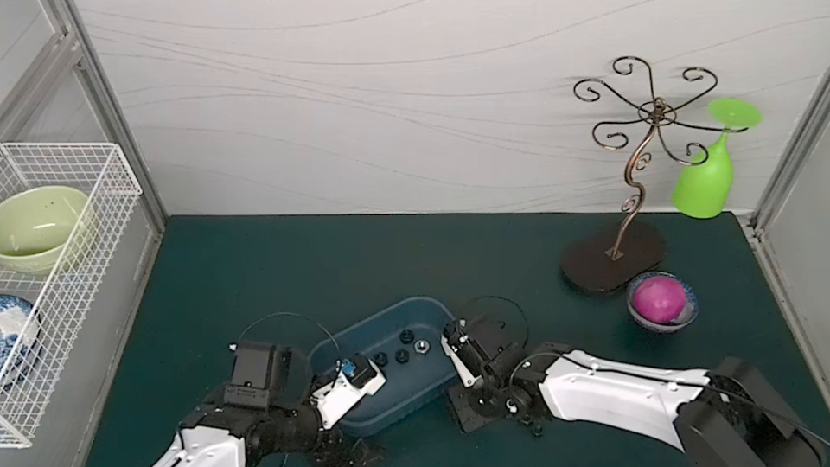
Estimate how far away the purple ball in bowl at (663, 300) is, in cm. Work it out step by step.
Opposite edges: (663, 268), (663, 333)
Real size ≈ 11.2 cm
Apparent size = 333 − 268 = 65 px
Focal length ≈ 630 px
Depth = focal length × real size / apparent size = 630 × 11.2 / 65 = 108.6 cm
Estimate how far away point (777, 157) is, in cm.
116.2
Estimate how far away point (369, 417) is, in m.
0.887
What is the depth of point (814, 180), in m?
1.119
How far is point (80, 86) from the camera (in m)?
1.001
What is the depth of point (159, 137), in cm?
110.1
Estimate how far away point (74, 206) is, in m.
0.730
